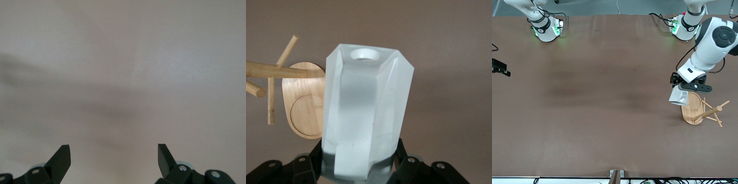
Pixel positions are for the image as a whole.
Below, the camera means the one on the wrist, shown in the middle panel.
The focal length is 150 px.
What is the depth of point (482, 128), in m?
0.440
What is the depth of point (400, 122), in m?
0.143
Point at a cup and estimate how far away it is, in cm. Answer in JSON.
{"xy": [365, 115], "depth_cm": 11.4}
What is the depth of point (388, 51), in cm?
12.7
